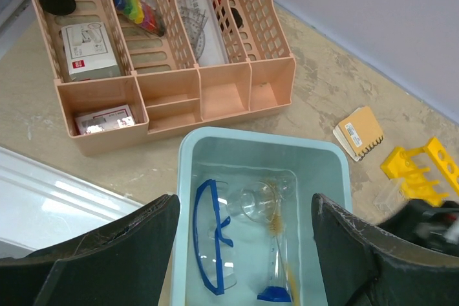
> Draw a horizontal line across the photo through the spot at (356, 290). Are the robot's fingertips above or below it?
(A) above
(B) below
A
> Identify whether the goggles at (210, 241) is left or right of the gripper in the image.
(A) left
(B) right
A
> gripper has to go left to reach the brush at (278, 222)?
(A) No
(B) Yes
A
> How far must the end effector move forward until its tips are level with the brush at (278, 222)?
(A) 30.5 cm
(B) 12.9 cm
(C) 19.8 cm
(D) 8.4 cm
B
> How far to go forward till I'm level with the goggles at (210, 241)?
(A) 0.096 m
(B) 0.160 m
A
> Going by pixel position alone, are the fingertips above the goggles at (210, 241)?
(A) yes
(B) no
A
